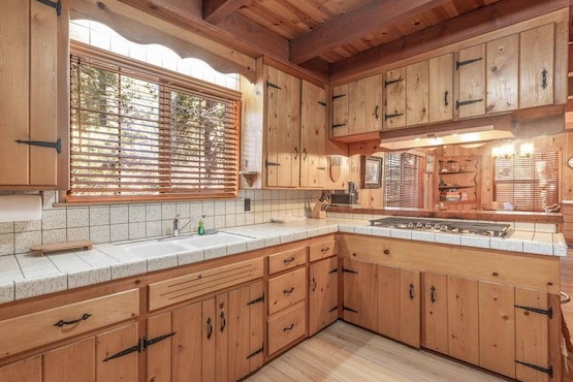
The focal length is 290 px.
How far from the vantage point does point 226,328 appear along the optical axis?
170cm

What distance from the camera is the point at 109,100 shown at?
173cm

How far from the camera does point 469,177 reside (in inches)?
136

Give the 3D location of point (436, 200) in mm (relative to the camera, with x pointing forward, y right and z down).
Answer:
(3462, 1714, 118)

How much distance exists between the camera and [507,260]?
1944 millimetres

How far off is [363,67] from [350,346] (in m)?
2.47

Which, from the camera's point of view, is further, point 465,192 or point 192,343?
point 465,192

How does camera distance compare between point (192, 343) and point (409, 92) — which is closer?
point (192, 343)

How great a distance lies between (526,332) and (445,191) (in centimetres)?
175

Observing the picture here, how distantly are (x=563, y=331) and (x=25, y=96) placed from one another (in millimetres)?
3533

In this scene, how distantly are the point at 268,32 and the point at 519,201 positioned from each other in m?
6.68

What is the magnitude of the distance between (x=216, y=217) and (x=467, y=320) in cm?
198

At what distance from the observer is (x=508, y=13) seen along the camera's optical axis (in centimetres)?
214

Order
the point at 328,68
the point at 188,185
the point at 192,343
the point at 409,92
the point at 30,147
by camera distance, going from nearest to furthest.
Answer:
the point at 30,147
the point at 192,343
the point at 188,185
the point at 409,92
the point at 328,68

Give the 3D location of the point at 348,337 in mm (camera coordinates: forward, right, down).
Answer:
(2456, 513, 1228)

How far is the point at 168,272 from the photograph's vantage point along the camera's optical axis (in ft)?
4.72

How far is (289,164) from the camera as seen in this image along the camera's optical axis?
2.65 metres

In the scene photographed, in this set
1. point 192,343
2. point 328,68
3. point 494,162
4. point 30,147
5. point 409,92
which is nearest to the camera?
point 30,147

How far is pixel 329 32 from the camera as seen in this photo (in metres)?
2.36

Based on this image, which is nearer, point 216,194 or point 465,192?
point 216,194

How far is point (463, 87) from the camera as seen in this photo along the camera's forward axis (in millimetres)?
2354

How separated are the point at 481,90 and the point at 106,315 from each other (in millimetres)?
2784

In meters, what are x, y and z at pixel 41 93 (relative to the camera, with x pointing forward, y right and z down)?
(1.24, -1.09, -0.43)
